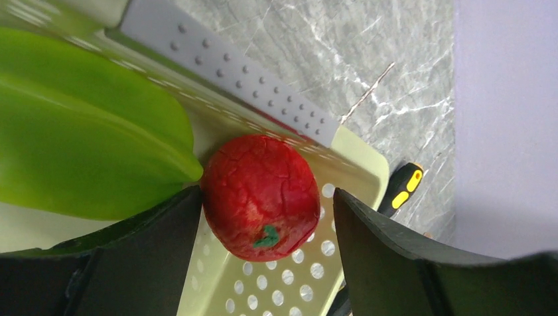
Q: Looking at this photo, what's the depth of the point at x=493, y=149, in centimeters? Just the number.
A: 42.9
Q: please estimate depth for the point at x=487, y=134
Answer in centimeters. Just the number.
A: 41.5
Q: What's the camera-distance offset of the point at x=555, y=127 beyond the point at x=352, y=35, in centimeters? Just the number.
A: 11.9
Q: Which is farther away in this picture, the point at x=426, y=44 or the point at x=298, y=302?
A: point at x=426, y=44
